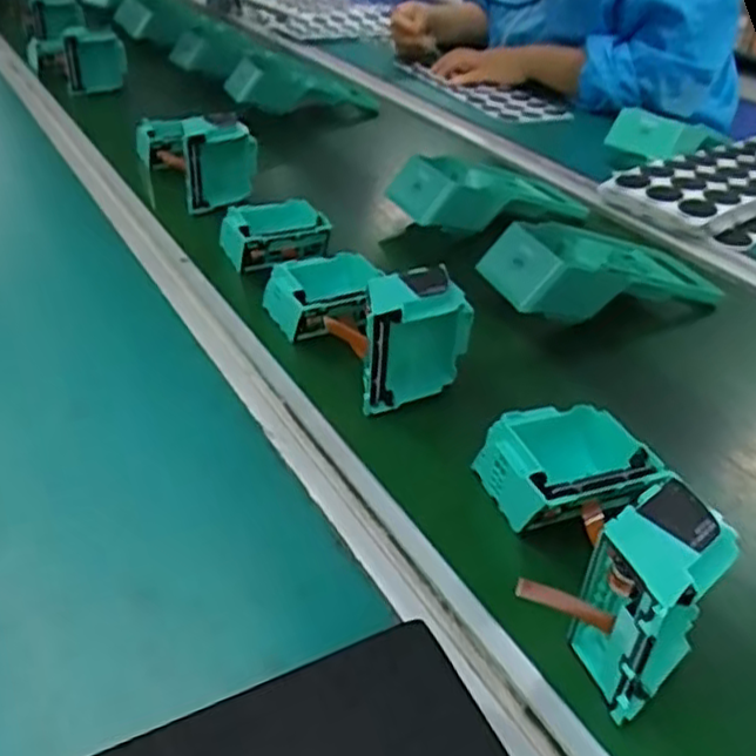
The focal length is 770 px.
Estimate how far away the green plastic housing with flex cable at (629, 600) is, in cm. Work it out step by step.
Endpoints: (573, 650), (733, 528)
True span: about 8.6 cm
Span in pixels = sqrt((733 - 573)^2 + (650 - 528)^2) = 201 px
Distance = focal length * true span / span in pixels = 770 * 8.6 / 201 = 32.9 cm
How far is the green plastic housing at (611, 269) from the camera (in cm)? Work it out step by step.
Endpoints: (487, 249), (715, 306)
True span: about 18.4 cm
Span in pixels = sqrt((715 - 487)^2 + (306 - 249)^2) = 235 px
Distance = focal length * true span / span in pixels = 770 * 18.4 / 235 = 60.3 cm
